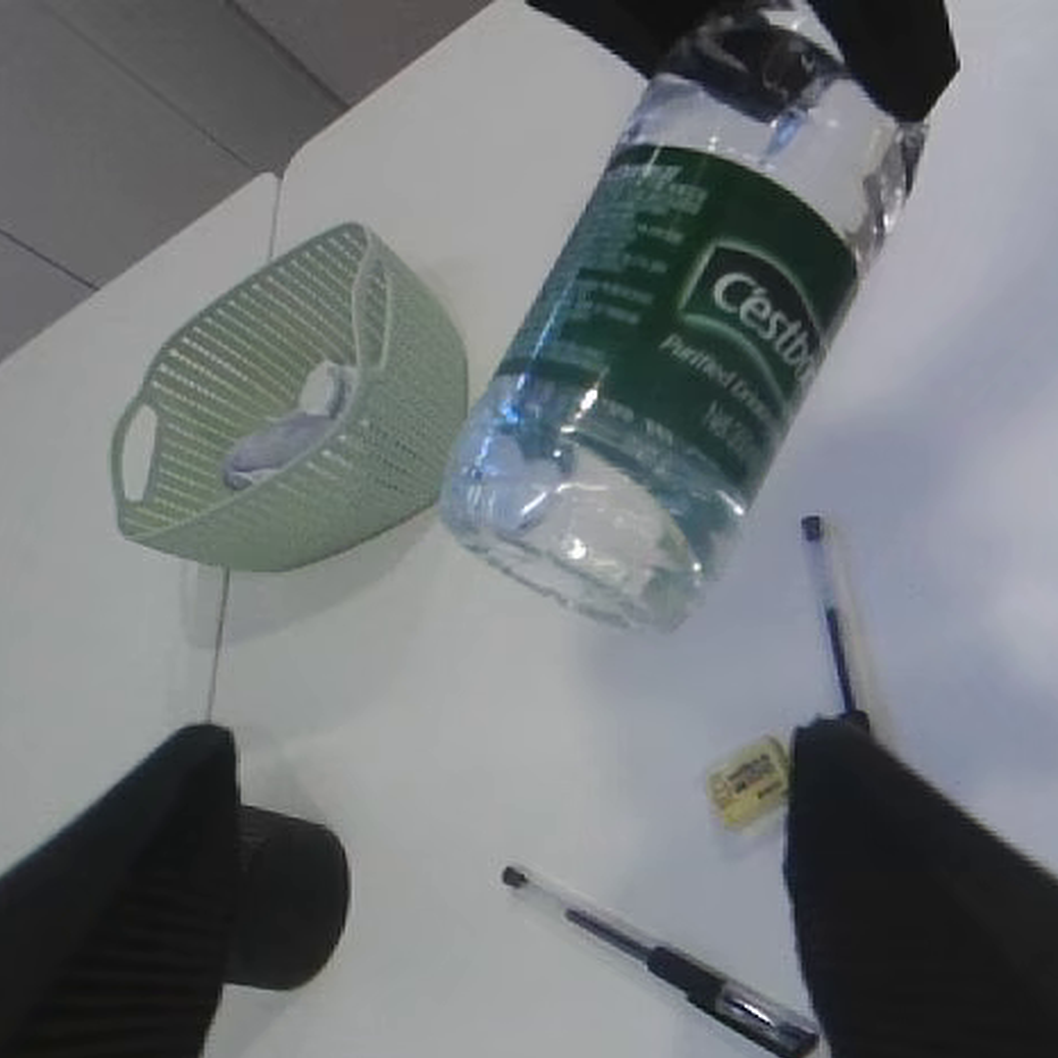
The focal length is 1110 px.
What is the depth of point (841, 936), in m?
0.101
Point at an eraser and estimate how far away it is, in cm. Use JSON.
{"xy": [745, 782], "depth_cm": 41.8}
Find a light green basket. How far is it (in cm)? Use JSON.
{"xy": [328, 491], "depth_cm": 58.0}
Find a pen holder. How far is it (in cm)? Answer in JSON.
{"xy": [289, 902], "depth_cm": 52.1}
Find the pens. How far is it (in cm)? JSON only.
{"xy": [673, 966], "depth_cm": 41.2}
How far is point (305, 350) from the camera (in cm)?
72.4
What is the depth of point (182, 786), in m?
0.102
